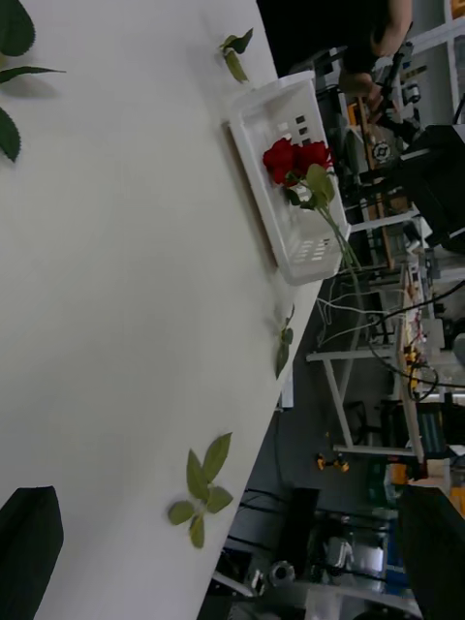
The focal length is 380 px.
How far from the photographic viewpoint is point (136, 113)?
0.470m

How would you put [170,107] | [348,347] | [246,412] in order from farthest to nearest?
[348,347]
[246,412]
[170,107]

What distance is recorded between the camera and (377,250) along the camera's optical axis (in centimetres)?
450.9

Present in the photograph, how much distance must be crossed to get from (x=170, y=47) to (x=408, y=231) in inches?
109.37

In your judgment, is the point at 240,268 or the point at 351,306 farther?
the point at 351,306

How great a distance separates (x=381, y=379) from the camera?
15.940 feet

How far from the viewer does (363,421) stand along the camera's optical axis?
394.8 centimetres

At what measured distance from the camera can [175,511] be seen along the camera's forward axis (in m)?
0.441

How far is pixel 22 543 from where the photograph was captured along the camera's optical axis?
0.259 feet

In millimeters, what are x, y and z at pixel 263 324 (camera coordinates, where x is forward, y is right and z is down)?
(718, 61, 26)

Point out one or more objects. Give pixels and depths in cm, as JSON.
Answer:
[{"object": "red flowers", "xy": [295, 156], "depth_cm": 77.3}]

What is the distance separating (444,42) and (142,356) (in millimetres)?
5482

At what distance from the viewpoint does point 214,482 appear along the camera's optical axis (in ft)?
1.707

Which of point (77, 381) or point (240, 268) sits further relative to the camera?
point (240, 268)

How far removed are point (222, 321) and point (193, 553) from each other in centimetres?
31.2

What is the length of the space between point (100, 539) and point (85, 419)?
0.112 m

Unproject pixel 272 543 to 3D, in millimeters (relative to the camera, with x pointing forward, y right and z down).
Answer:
(2239, 252, 1391)

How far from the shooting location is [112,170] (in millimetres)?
423
